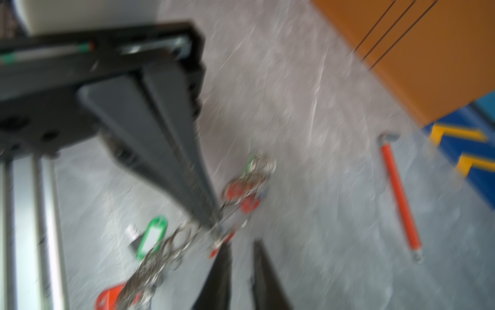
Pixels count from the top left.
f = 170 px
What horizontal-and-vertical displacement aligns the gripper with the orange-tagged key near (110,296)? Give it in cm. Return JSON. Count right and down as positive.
{"right_cm": -14.6, "down_cm": 13.9}
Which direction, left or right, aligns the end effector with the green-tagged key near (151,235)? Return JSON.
{"estimate": "left"}
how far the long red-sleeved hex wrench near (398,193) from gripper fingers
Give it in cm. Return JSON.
{"estimate_cm": 36.9}
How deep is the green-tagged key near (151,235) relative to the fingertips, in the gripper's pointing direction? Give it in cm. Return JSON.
{"estimate_cm": 9.5}
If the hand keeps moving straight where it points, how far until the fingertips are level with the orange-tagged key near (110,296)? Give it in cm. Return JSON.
{"estimate_cm": 4.6}
